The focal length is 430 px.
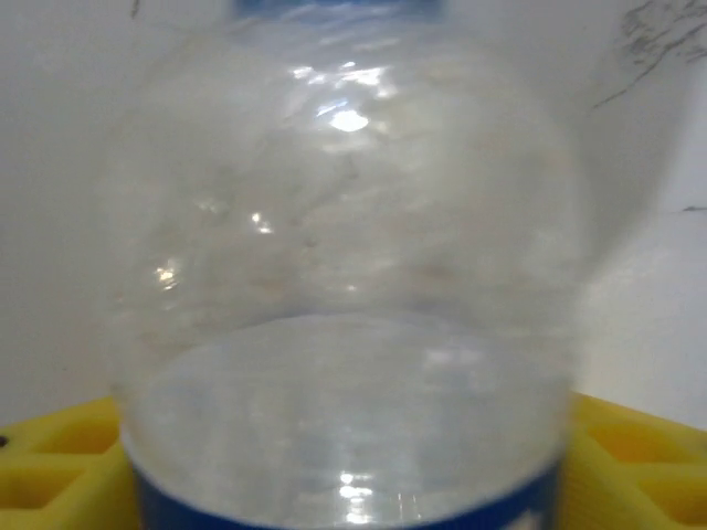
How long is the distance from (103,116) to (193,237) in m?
0.028

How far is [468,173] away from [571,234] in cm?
2.5

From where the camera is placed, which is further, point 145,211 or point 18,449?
point 145,211

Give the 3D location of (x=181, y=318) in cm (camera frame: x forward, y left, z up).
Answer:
(9.0, 3.6, -1.2)

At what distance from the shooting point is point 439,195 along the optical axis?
8.2cm

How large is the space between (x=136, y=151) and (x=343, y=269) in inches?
1.80

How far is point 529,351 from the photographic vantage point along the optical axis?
91 mm

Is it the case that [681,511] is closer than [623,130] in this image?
Yes

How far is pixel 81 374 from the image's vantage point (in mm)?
93

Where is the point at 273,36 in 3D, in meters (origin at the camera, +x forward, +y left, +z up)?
(0.077, 0.014, 0.041)

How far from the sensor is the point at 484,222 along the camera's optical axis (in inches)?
3.29

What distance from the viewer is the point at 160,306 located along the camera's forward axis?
9.0 centimetres

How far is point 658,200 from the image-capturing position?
0.084 meters

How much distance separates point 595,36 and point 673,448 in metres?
0.070

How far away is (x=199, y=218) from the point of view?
0.085 meters

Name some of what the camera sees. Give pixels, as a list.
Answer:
- clear bottle [348,221]

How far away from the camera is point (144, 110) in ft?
0.264

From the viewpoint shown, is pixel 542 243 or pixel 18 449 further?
pixel 542 243
